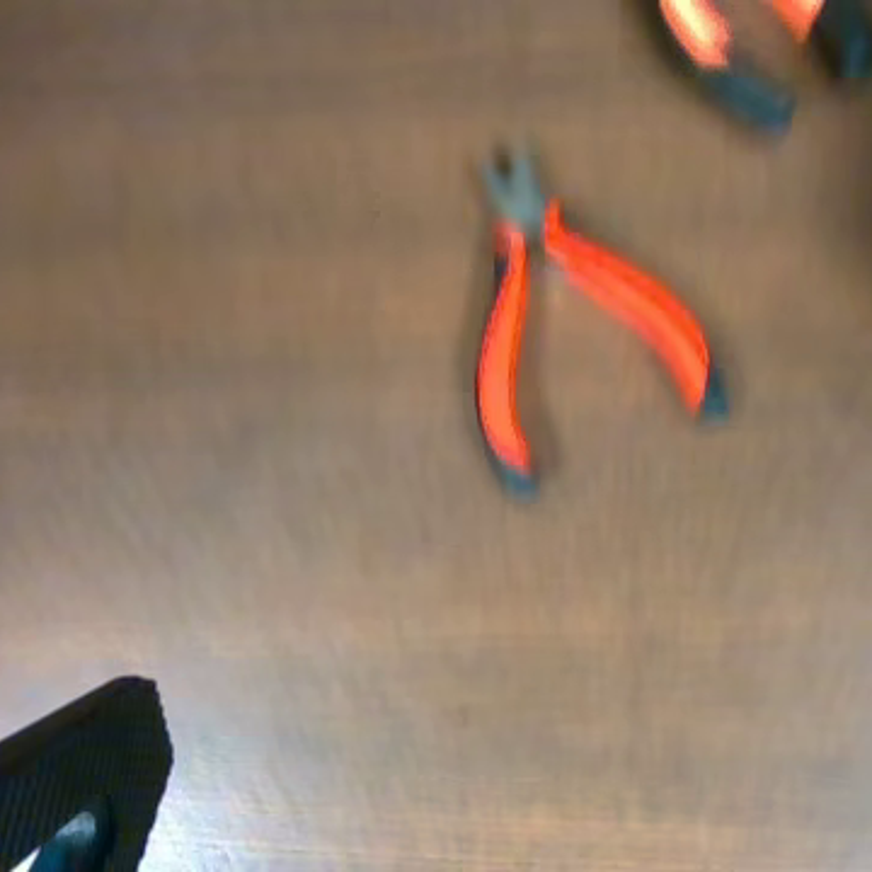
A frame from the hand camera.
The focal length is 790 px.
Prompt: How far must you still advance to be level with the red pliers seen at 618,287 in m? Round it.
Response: 0.16

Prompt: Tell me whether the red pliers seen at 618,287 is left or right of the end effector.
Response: right

